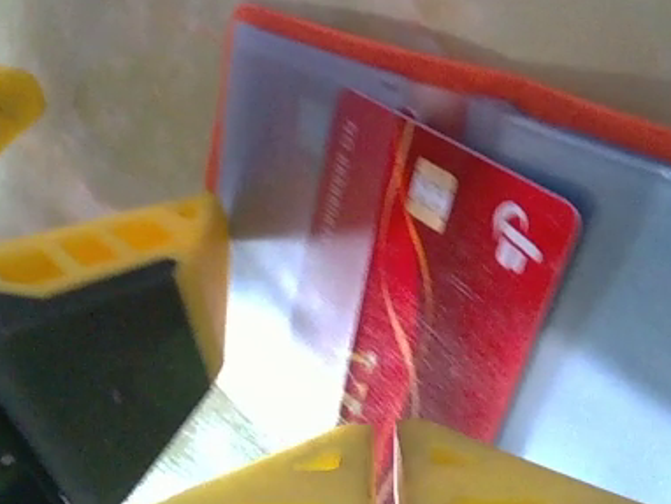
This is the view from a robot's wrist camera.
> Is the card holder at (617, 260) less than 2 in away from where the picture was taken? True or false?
False
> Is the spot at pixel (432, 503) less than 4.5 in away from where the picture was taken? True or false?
True
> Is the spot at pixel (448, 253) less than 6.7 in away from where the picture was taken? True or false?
True
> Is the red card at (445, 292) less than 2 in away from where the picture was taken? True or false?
False
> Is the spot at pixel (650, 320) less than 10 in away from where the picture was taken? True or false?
True
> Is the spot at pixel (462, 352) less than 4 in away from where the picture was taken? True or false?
False
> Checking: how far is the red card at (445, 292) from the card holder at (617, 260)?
I'd say 1.4 in.
